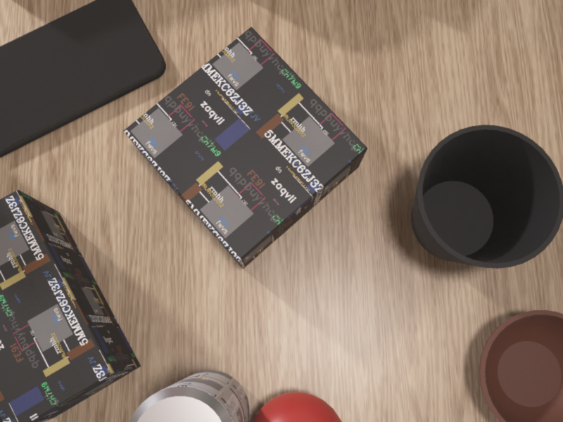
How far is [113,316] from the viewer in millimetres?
421

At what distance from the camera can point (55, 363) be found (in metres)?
0.348

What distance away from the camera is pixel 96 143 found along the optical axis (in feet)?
1.473

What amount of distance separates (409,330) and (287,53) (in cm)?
22.4

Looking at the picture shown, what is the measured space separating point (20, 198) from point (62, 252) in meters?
0.044

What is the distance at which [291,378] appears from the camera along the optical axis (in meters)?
0.417

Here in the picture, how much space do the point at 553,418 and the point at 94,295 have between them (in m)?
0.313

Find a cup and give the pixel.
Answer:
[487, 198]

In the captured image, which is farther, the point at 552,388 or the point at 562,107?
the point at 562,107

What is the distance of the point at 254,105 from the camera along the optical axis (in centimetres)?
40.3

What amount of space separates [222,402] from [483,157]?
233 mm

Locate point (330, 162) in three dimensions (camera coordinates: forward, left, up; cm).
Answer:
(39.5, -3.2, 3.1)

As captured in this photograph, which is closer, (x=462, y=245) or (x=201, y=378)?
(x=201, y=378)

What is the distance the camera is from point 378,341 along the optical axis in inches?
16.60

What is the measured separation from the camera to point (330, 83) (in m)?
0.459

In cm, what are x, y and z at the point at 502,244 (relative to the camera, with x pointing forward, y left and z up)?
(40.4, -14.7, -2.2)

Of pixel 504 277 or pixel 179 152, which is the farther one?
pixel 504 277

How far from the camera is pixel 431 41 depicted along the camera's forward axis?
0.466 meters
